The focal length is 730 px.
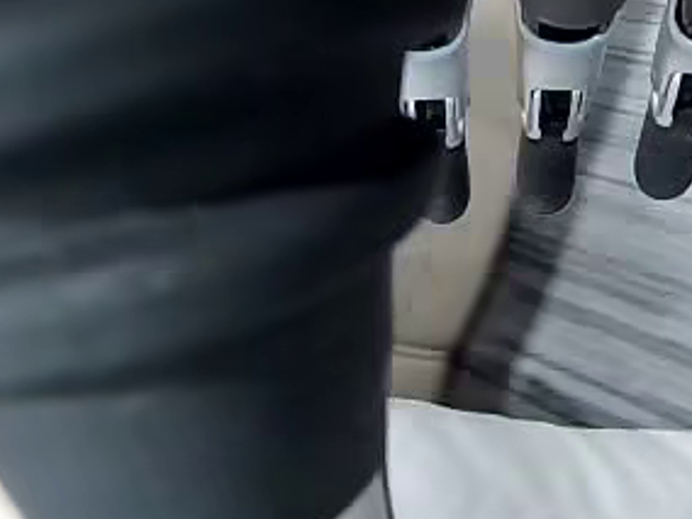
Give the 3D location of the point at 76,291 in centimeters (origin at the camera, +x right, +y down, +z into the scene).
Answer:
(-1.9, 0.2, 5.8)

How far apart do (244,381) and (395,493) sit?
400mm

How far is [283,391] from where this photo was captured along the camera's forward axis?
0.216ft

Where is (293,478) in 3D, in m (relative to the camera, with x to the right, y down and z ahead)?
(-0.004, 0.020, 0.070)

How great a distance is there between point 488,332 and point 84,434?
60.7 cm

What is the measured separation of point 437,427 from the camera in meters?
0.474

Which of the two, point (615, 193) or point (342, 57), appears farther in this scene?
point (615, 193)

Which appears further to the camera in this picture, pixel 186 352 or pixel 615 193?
pixel 615 193

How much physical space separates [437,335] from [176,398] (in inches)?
24.90

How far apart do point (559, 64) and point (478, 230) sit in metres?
0.528

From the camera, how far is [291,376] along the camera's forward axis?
0.066 m

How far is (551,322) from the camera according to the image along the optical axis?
611mm

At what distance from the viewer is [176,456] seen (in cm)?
6.5

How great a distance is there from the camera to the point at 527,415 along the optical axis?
24.11 inches

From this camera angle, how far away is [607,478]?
49.7 cm

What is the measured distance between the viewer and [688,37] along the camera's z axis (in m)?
0.124

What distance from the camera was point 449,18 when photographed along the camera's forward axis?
0.232 ft

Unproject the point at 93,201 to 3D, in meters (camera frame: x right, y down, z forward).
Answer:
(-0.017, -0.004, 0.055)

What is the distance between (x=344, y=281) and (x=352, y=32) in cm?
2.1
